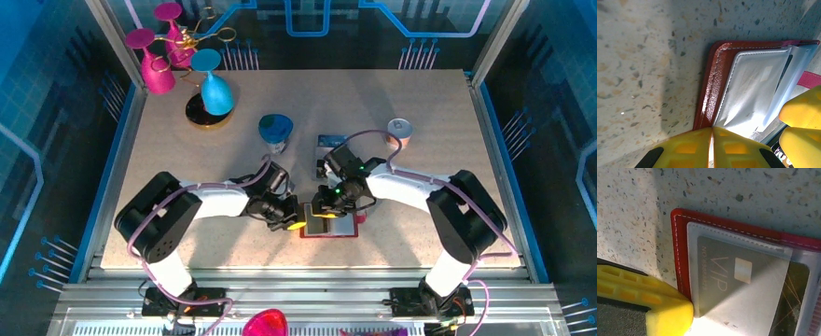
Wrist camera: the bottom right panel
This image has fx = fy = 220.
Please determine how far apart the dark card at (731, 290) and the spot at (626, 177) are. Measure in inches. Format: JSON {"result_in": 3.5}
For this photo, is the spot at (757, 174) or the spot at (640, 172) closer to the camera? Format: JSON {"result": "spot at (757, 174)"}
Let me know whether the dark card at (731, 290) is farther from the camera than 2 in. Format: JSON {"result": true}
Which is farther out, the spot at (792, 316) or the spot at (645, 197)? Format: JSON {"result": "spot at (645, 197)"}
